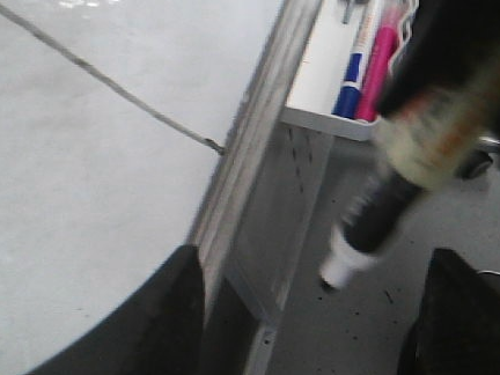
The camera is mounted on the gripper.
the pen tray at column 342, row 31 forward distance from tips along the gripper's pointing direction: 37 centimetres.
required lateral move for the pen tray at column 342, row 31: Right.
